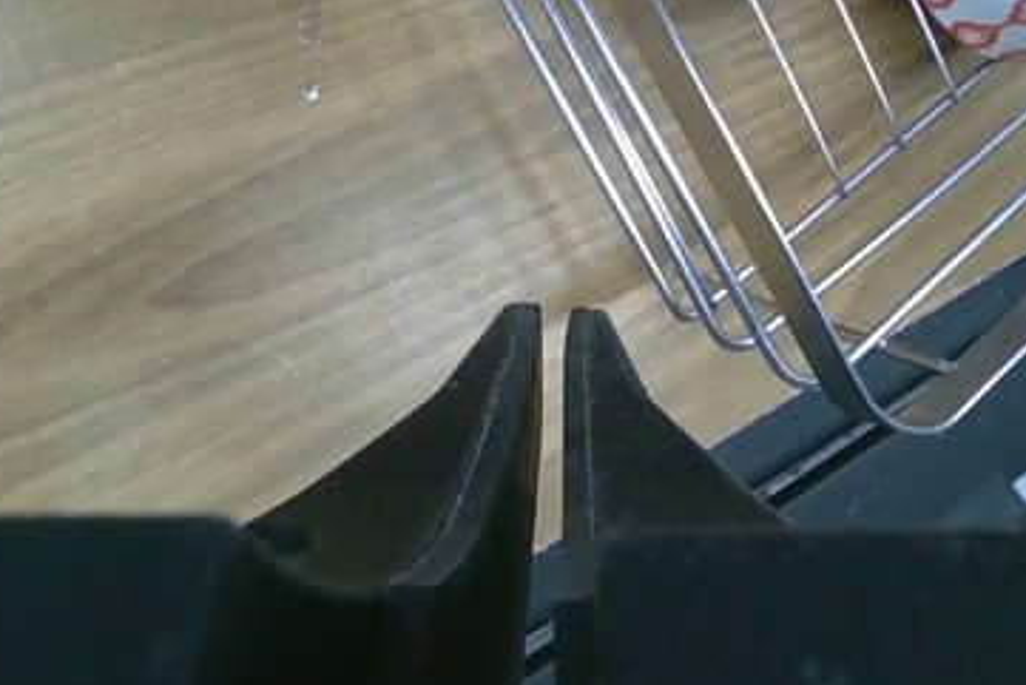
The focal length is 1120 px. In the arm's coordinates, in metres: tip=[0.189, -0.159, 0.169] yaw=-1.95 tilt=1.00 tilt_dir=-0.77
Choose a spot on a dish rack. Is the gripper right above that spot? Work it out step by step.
Dish rack: pixel (774, 140)
Where the gripper would land: (269, 275)
Gap right in the picture: about 0.162 m
Gap up in the picture: about 0.039 m
Picture right, in the arm's axes = (cos(yaw), sin(yaw)) = (cos(-1.95), sin(-1.95)) = (-0.370, -0.929)
Picture up, in the arm's axes = (-sin(yaw), cos(yaw)) = (0.929, -0.370)
Move = gap right * picture right + gap up * picture up = 0.162 * (-0.370, -0.929) + 0.039 * (0.929, -0.370) = (-0.024, -0.165) m
Target = tip + move = (0.189, -0.159) + (-0.024, -0.165) = (0.165, -0.324) m
Distance to move = sqrt((-0.024)^2 + (-0.165)^2) = 0.167 m
Lined up (within 0.02 m)? 0.167 >= 0.02, so no
